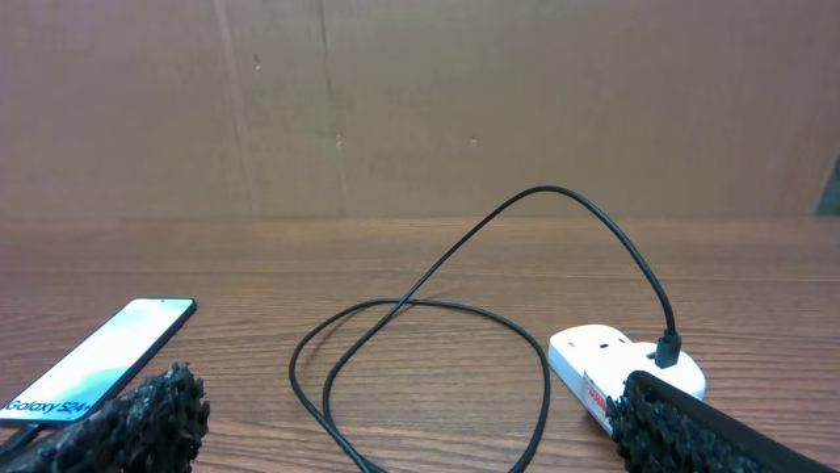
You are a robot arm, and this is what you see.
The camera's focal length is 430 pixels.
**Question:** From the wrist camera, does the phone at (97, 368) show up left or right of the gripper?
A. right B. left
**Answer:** B. left

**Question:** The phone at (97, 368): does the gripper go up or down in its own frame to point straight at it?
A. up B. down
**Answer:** B. down

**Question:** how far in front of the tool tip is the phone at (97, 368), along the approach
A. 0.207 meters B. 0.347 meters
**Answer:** A. 0.207 meters

